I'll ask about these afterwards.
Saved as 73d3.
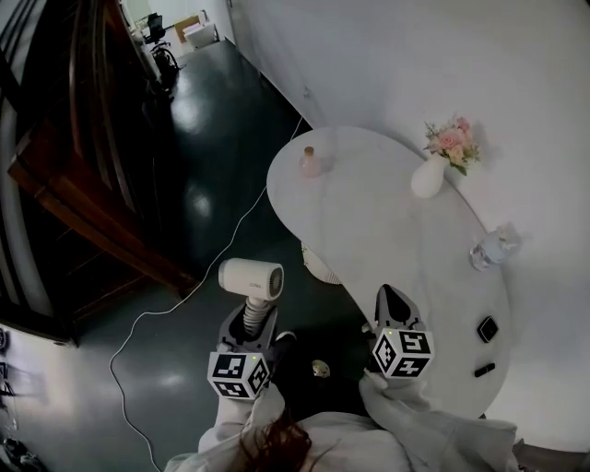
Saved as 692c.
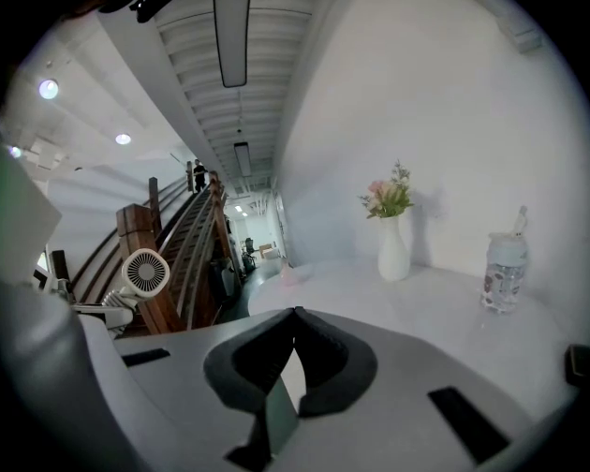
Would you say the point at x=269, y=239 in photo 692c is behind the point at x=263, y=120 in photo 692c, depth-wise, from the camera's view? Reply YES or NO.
YES
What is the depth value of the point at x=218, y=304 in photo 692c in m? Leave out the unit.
1.62
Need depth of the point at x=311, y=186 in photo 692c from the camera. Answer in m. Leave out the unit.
1.27
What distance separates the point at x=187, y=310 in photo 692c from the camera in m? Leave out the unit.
0.93
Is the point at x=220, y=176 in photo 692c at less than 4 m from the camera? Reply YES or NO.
YES
